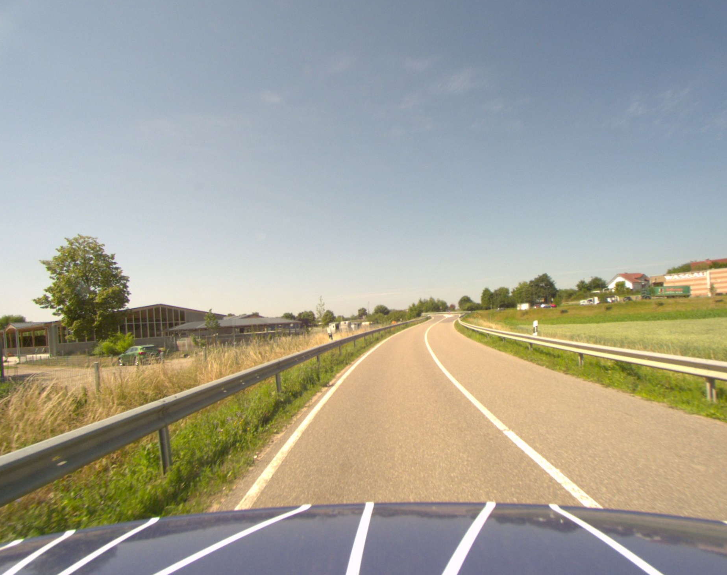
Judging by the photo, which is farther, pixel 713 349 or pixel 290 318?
pixel 290 318

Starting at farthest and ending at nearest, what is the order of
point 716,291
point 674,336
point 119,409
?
1. point 716,291
2. point 674,336
3. point 119,409

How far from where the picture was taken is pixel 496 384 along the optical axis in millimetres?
8590

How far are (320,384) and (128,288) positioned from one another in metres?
45.9

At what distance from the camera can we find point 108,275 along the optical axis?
148 feet

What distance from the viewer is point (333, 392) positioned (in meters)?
8.15

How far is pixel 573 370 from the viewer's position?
32.3 feet

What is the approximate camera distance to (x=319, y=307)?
35.3 metres

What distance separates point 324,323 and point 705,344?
27.4m

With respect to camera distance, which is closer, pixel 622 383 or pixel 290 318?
pixel 622 383

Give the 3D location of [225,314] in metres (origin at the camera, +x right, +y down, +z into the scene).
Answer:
(-28.30, 5.68, 74.34)

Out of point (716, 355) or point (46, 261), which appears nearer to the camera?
point (716, 355)

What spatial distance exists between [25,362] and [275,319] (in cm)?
2853

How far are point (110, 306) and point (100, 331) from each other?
3155 millimetres

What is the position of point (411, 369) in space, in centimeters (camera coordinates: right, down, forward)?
(158, 268, 1145)

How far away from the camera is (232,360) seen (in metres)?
15.8

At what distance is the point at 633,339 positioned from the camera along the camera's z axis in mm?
20110

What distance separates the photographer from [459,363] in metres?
12.6

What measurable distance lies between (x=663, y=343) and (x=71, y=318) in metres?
55.0

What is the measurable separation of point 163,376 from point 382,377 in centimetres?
557

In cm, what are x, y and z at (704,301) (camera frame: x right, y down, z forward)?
(7613, 312, 7838)

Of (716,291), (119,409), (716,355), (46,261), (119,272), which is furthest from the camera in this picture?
(716,291)

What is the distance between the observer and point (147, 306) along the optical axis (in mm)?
62204
